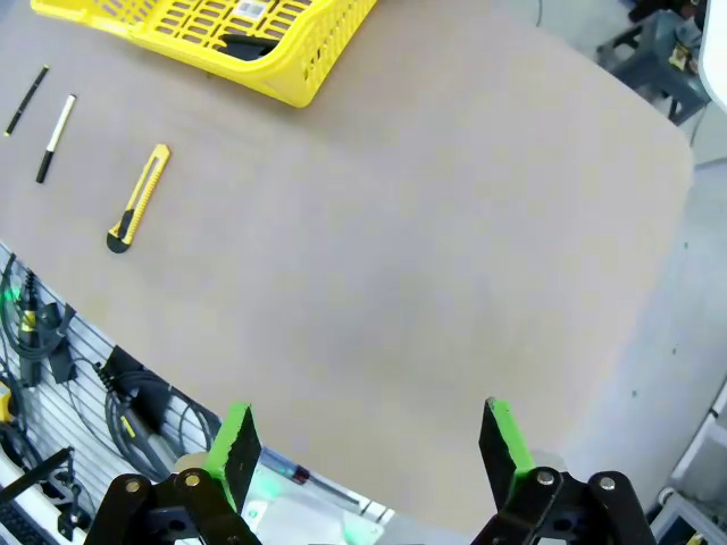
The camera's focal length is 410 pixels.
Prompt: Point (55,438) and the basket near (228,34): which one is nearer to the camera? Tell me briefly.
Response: The basket near (228,34) is closer.

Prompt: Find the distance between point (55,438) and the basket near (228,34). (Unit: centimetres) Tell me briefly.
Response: It's about 82.9 centimetres.

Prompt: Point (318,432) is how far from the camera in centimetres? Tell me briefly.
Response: It's about 45.0 centimetres away.

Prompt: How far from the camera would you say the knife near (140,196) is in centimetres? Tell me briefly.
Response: Roughly 44.1 centimetres.

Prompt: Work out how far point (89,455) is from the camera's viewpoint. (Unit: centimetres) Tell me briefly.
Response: Its depth is about 64.7 centimetres.

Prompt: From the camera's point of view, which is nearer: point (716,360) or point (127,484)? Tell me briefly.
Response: The closer one is point (127,484).

